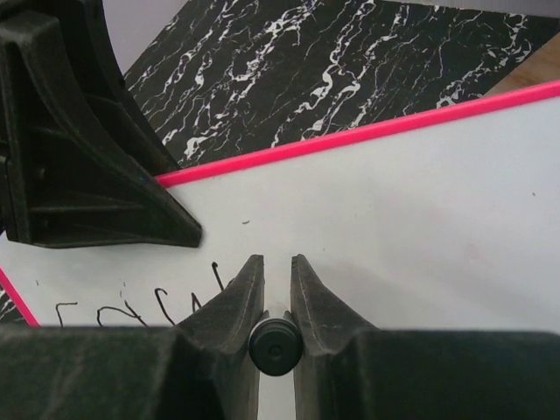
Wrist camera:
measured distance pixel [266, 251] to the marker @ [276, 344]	102 mm
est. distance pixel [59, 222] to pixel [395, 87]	442 mm
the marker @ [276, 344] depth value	102 mm
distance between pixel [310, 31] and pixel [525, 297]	531 mm
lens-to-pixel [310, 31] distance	605 mm
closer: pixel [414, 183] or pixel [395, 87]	pixel [414, 183]
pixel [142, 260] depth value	214 mm
